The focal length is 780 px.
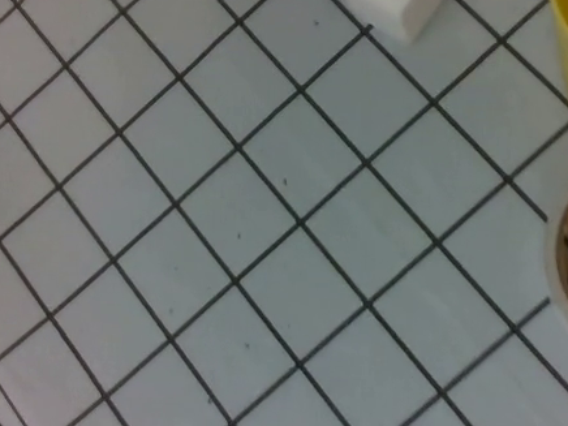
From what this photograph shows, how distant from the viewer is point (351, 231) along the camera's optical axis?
360 mm

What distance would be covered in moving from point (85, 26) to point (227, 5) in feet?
0.263

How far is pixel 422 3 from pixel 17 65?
0.220 m

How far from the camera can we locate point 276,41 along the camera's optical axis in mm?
397

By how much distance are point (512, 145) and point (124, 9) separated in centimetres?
21.5

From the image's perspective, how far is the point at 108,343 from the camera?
37.9cm

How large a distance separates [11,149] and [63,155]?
0.031 meters

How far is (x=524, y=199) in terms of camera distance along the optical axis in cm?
34.2

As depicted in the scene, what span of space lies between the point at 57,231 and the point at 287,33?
0.153 meters

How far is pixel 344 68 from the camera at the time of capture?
1.260 ft

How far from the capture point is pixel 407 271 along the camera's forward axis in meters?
0.348

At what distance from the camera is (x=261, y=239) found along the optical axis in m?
0.372

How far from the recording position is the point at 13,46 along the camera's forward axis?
0.444 meters

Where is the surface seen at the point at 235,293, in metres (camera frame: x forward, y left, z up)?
(0.368, 0.023, -0.038)

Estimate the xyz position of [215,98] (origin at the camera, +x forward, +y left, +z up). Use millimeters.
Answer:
(399, 34, 57)

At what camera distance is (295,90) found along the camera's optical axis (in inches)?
15.29

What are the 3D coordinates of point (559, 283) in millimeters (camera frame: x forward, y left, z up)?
(314, -112, -28)
